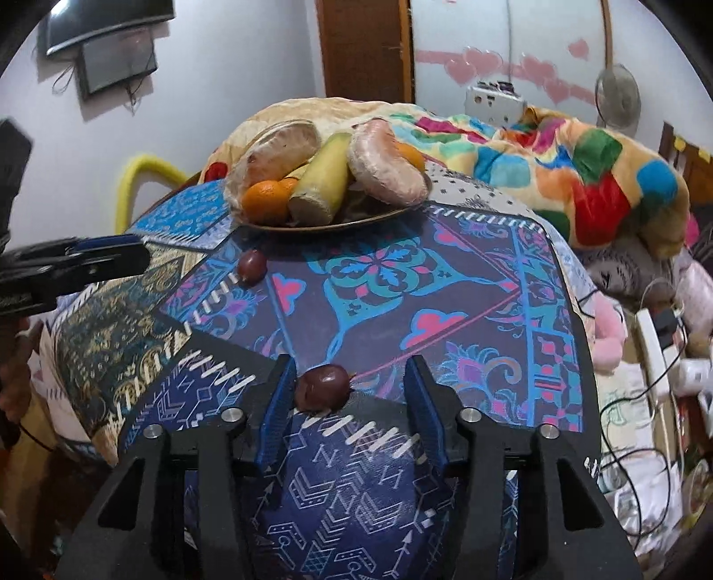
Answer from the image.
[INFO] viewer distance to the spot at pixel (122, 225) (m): 0.91
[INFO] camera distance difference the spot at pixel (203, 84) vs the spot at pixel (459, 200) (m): 0.83
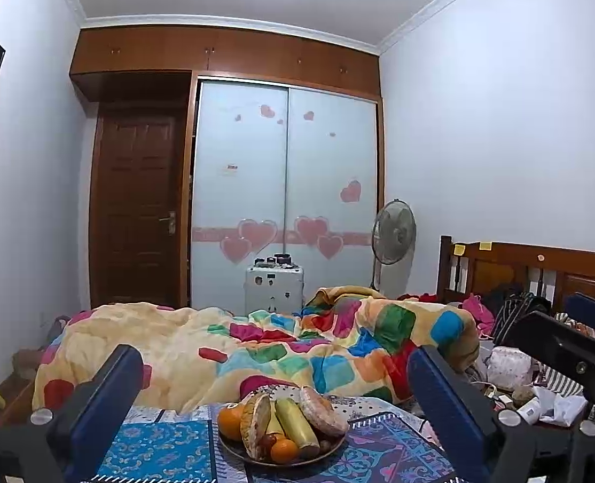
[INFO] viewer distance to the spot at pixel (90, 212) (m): 2.50
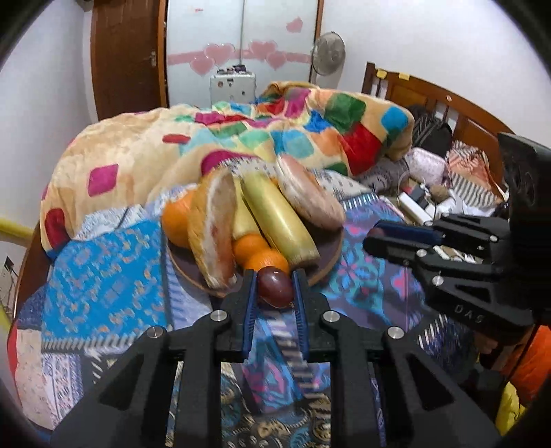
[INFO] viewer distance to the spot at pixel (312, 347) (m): 0.06
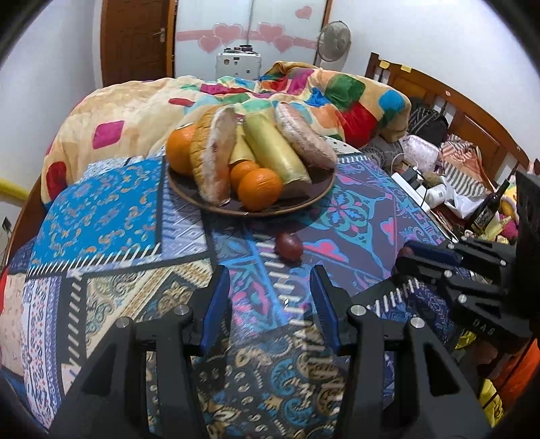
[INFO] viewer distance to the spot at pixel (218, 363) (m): 0.10
